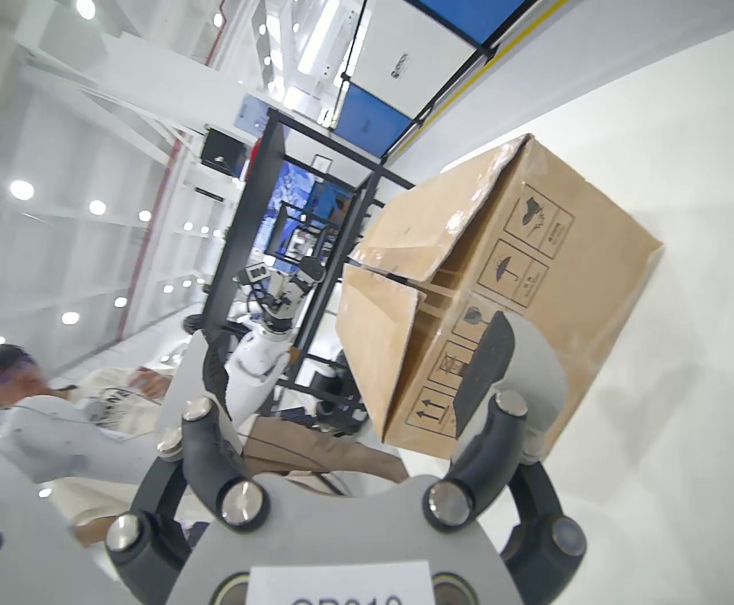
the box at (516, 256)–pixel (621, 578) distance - 23.0 cm
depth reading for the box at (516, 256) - 19.4 cm
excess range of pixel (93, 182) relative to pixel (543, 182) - 355.9 cm
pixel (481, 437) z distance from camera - 6.7 cm
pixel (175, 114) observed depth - 306.4 cm
